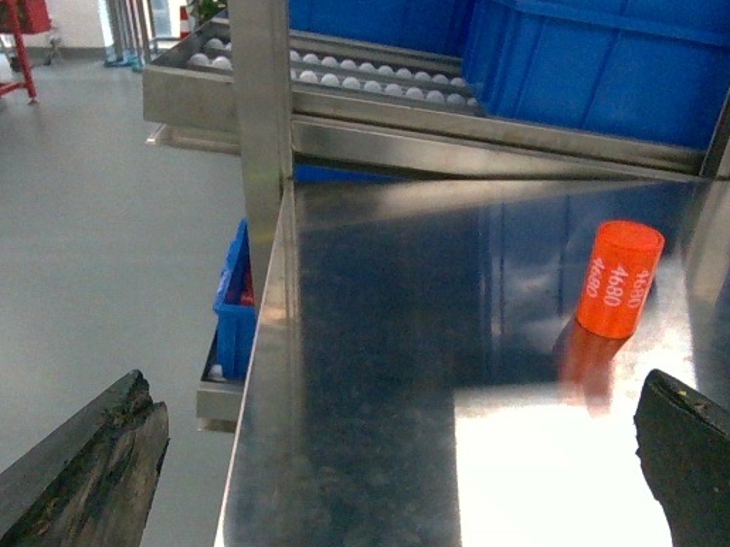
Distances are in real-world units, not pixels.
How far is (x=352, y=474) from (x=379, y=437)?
0.110ft

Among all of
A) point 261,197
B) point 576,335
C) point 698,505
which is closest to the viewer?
point 698,505

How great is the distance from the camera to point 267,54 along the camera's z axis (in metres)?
0.647

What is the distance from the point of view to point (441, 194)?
0.705m

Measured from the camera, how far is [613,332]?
45.6 cm

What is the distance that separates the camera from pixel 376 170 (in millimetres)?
757

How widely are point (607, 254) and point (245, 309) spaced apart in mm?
657

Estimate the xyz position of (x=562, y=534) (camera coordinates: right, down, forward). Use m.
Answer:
(0.104, 0.139, 0.307)

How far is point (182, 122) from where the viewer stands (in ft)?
2.399

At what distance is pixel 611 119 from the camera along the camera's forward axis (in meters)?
0.821

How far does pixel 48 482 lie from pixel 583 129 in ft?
2.845

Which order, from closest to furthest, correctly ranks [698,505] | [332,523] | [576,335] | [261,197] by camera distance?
[698,505], [332,523], [576,335], [261,197]

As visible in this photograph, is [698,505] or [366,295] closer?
[698,505]

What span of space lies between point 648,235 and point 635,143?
1.368 feet

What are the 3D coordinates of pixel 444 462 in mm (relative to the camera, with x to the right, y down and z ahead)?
(47, 114, 347)

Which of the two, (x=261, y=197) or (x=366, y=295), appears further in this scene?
(x=261, y=197)

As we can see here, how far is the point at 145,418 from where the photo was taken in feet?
0.303

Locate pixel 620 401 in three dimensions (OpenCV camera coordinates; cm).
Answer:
(17.5, 8.8, 39.8)

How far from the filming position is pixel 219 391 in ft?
3.371

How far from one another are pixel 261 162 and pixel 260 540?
511mm

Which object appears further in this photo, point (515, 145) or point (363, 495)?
point (515, 145)

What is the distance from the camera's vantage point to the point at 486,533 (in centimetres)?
30.7

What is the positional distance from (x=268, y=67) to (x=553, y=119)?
0.416 metres
